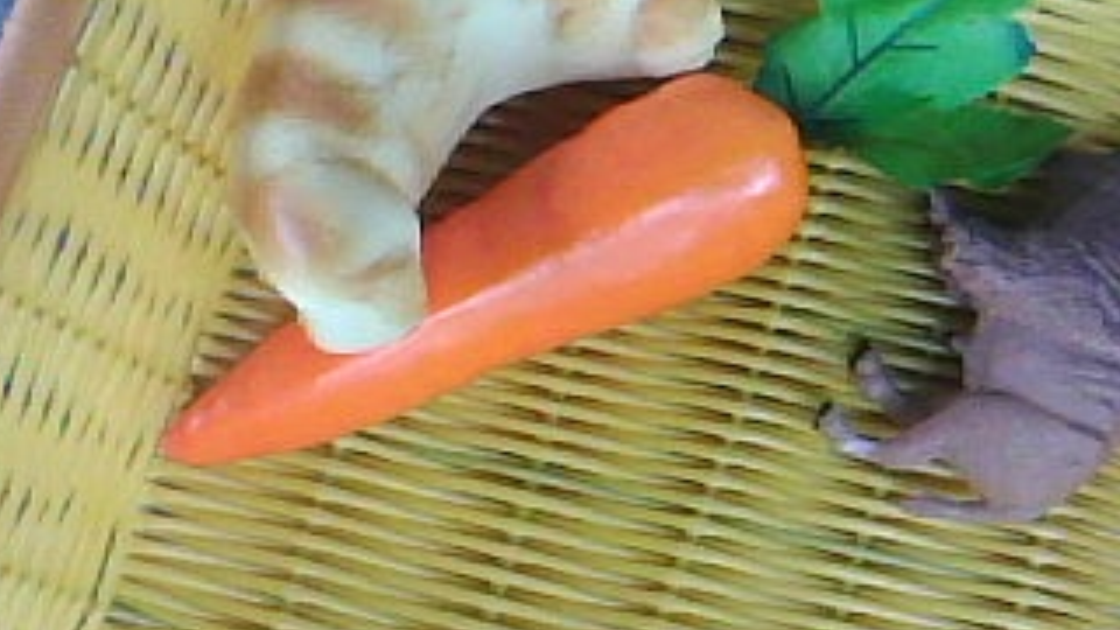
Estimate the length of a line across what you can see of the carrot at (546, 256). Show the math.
Actual size ~ 14.2 cm
Edge pixels: (166, 446), (796, 132)
Size in pixels = sqrt((796 - 166)**2 + (446 - 132)**2) = 704 px
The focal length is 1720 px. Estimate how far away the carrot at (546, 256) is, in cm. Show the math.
Distance = focal length * actual size / size in pixels = 1720 * 14.2 / 704 = 34.7 cm
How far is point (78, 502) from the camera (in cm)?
33.9
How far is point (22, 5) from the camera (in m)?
0.32
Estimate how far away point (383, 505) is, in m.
0.36
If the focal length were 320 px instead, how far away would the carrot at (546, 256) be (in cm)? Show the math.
Distance = focal length * actual size / size in pixels = 320 * 14.2 / 704 = 6.5 cm
